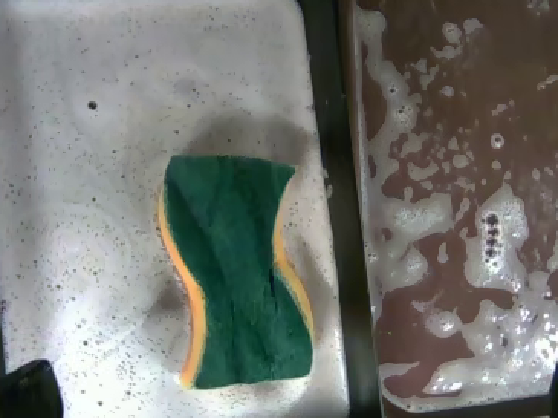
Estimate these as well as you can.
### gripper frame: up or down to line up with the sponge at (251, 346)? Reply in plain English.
To aim directly at the sponge at (251, 346), the end effector must shift, in its own frame, down.

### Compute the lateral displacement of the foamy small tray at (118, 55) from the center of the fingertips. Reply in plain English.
To line the gripper up with the foamy small tray at (118, 55), it needs to move 10.4 centimeters to the left.

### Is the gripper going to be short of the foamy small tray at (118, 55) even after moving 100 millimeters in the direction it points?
Yes.

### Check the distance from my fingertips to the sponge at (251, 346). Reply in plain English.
The separation between the fingertips and the sponge at (251, 346) measures 16.1 centimeters.

